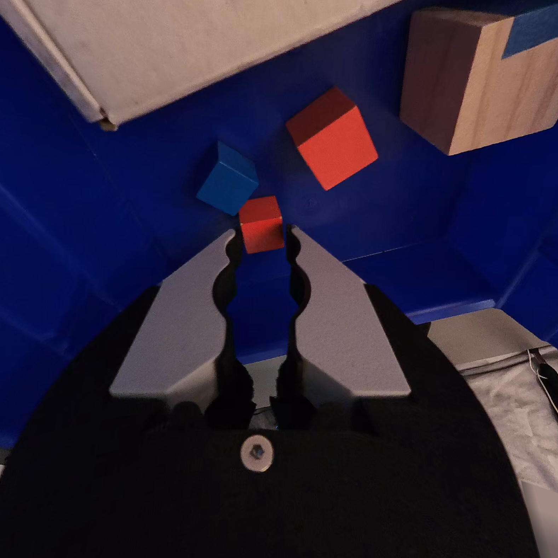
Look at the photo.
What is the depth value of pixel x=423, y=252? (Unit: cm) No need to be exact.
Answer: About 20 centimetres from the camera.
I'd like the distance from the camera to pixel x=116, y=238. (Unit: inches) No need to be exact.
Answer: Close to 5 inches.
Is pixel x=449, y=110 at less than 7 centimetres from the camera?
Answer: No.
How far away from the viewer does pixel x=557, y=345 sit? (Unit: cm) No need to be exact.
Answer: About 15 centimetres from the camera.
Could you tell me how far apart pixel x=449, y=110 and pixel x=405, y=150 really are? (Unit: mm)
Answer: Straight line: 48 millimetres.
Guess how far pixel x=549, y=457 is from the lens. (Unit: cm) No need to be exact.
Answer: 37 centimetres from the camera.
